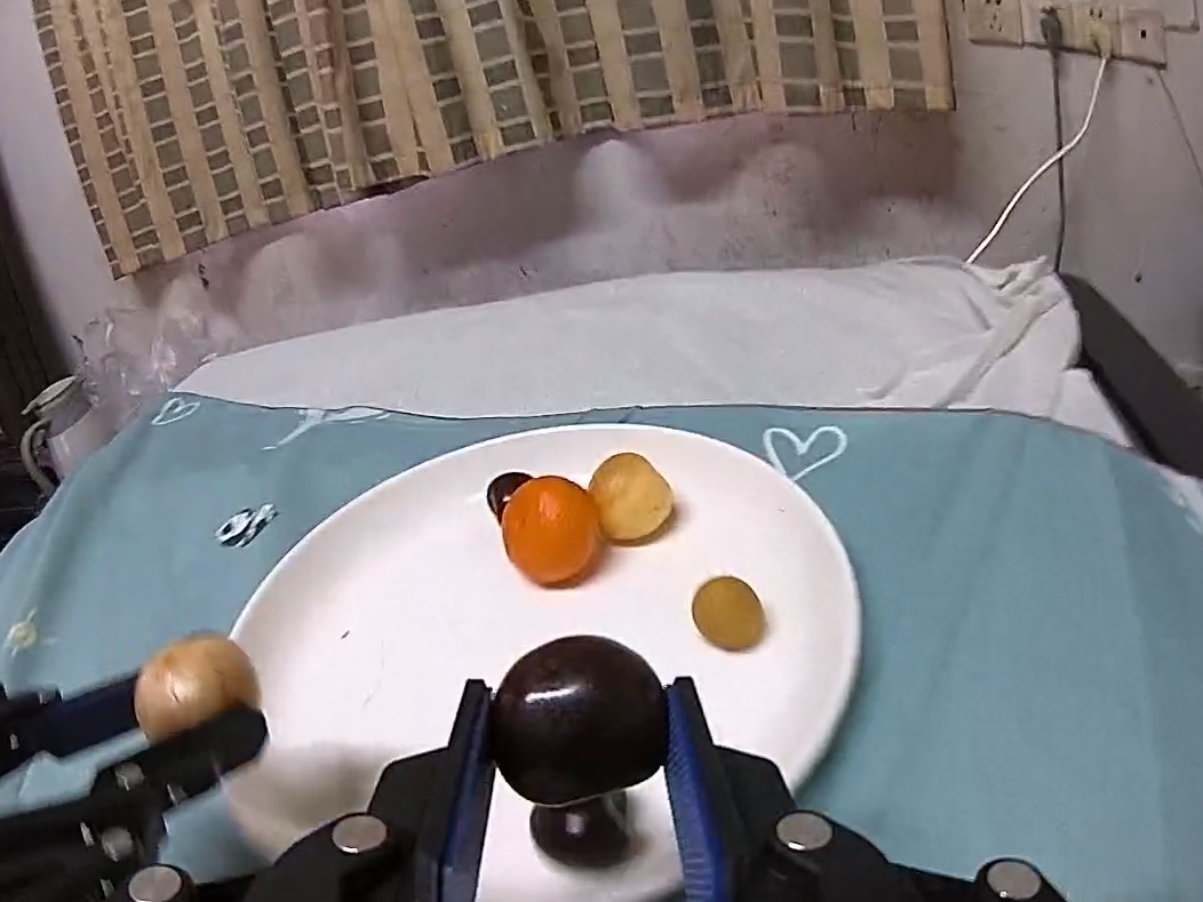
- In the picture, is the pale yellow fruit at 635,501 further left or further right than the white oval plate at 399,598?
- right
- Could you work out how the smaller orange fruit at 551,521 must move to reach the small dark plum at 578,712, in terms of the camera's left/right, up/down and forward/back?
- right by 0.5 inches, down by 1.2 inches, back by 7.4 inches
- camera-relative depth of the white oval plate at 399,598 versus the small dark plum: closer or farther?
- farther
- If the robot picked up the small dark plum and carried it over to the pale yellow fruit at 635,501, would it move up or down in the image?
- up
- Thinking about the small dark plum, would the pale yellow fruit at 635,501 need to go farther away from the camera or closer to the camera to end up in the same spot?
- closer
- Considering the gripper fingers open to 0.98 inches, is the smaller orange fruit at 551,521 narrow enough to fit between them? (yes/no)
- no
- if the fingers only open to 0.7 inches, is the pale yellow fruit at 635,501 too wide for them? (yes/no)
- yes
